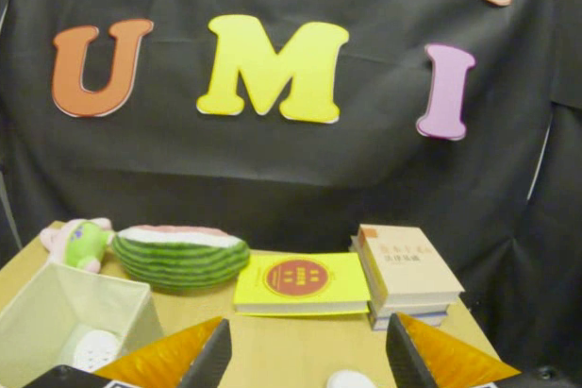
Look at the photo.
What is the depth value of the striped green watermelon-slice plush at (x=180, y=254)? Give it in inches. 20.7 in
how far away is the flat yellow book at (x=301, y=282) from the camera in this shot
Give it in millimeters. 600 mm
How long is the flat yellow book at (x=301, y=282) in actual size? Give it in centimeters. 26.7 cm
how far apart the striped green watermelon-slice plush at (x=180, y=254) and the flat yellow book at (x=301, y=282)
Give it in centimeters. 24.9 cm
